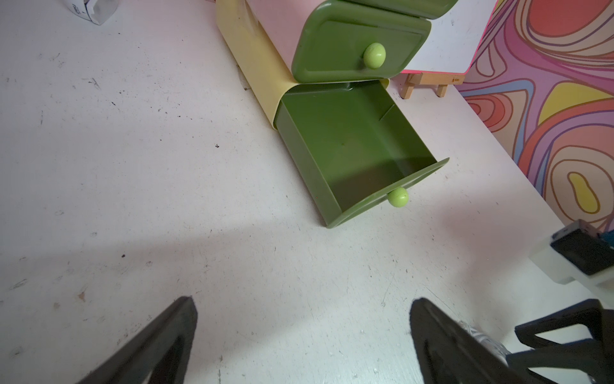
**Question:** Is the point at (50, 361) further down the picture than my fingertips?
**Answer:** yes

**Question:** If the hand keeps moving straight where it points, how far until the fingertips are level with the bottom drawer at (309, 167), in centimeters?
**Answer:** 15.0

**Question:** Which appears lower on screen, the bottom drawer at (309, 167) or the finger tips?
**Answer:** the finger tips

